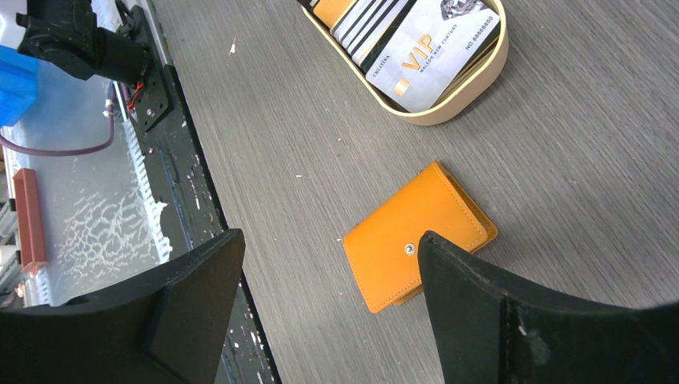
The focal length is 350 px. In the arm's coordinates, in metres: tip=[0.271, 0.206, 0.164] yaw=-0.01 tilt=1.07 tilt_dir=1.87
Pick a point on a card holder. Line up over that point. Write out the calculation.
Card holder: at (432, 206)
Where the gripper would land: (424, 237)
Offset right in the picture ≈ 0.015 m
Offset up in the picture ≈ 0.023 m
Picture right, in the arm's axes = (cos(yaw), sin(yaw)) = (cos(-0.01), sin(-0.01)) = (1.000, -0.010)
Picture up, in the arm's axes = (-sin(yaw), cos(yaw)) = (0.010, 1.000)
Move = offset right × picture right + offset up × picture up = 0.015 × (1.000, -0.010) + 0.023 × (0.010, 1.000) = (0.015, 0.023) m
Target = tip + move = (0.271, 0.206) + (0.015, 0.023) = (0.286, 0.229) m
Length of the move = √(0.015² + 0.023²) = 0.027 m
Lined up before the move (within 0.02 m)? 0.027 ≥ 0.02, so no
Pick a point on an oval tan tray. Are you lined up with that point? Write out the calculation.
Oval tan tray: at (480, 78)
Where the gripper would land: (424, 237)
Offset right in the picture ≈ 0.053 m
Offset up in the picture ≈ 0.107 m
Picture right, in the arm's axes = (cos(yaw), sin(yaw)) = (cos(-0.01), sin(-0.01)) = (1.000, -0.010)
Picture up, in the arm's axes = (-sin(yaw), cos(yaw)) = (0.010, 1.000)
Move = offset right × picture right + offset up × picture up = 0.053 × (1.000, -0.010) + 0.107 × (0.010, 1.000) = (0.054, 0.106) m
Target = tip + move = (0.271, 0.206) + (0.054, 0.106) = (0.325, 0.312) m
Length of the move = √(0.054² + 0.106²) = 0.119 m
Lined up (within 0.02 m)? 0.119 ≥ 0.02, so no
